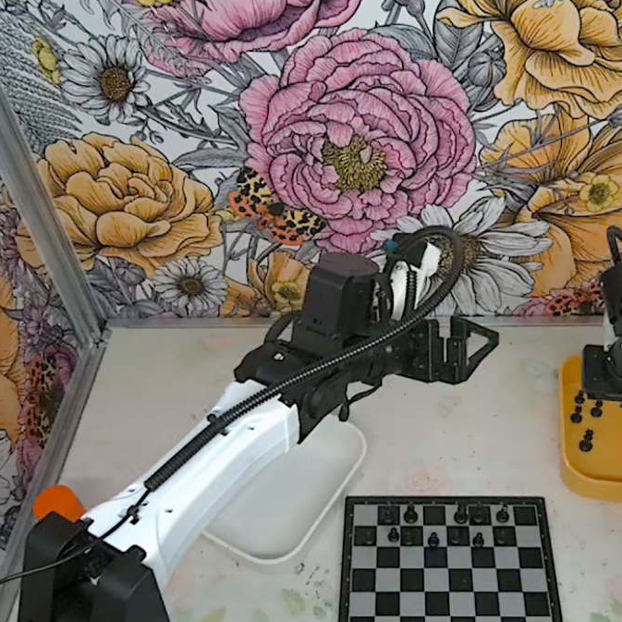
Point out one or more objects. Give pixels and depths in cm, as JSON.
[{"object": "black and silver chessboard", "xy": [446, 603], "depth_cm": 89.4}]
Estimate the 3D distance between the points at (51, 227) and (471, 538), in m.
0.81
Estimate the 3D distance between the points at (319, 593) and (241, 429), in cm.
44.1
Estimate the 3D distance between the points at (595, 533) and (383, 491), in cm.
30.6
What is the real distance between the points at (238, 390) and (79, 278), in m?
0.76
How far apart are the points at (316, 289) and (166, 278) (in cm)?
69.7
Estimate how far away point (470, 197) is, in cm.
109.8
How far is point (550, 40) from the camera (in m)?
0.92
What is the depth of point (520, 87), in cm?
96.8
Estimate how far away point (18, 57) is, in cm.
93.4
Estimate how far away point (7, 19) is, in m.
0.89
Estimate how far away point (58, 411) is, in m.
1.19
